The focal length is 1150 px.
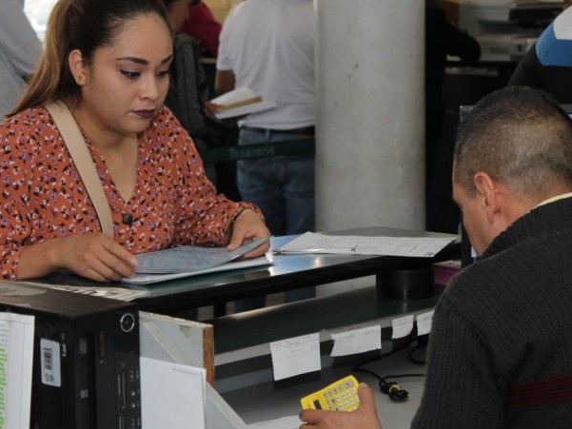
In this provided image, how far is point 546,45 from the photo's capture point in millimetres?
2975

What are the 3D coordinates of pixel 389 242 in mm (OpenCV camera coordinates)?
(232, 62, 2569)

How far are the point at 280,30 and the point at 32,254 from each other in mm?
2685

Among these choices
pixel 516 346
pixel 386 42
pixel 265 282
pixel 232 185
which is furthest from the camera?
pixel 232 185

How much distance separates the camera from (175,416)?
5.46ft

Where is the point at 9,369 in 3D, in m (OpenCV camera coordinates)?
(-0.38, 0.21, 1.59)

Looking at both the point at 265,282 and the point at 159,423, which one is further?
the point at 265,282

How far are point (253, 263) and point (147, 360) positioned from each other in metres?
0.62

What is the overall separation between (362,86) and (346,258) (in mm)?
1652

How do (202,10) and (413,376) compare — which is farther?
(202,10)

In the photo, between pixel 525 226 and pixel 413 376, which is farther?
pixel 413 376

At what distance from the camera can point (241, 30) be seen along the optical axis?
4.83 metres

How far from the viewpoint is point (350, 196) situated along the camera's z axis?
3.99 metres

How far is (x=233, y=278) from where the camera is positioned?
2.13m

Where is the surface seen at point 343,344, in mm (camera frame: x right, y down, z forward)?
(111, 254, 2235)

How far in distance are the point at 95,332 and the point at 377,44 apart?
8.17 ft

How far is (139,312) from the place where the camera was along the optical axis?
1664 millimetres

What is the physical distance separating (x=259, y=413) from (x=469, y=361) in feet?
2.84

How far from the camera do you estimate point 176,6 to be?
14.6ft

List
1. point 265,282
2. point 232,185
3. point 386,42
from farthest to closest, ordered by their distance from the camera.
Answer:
point 232,185, point 386,42, point 265,282

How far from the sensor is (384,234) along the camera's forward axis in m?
2.70

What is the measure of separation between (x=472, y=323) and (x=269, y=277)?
2.40 ft

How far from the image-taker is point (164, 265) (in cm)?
220
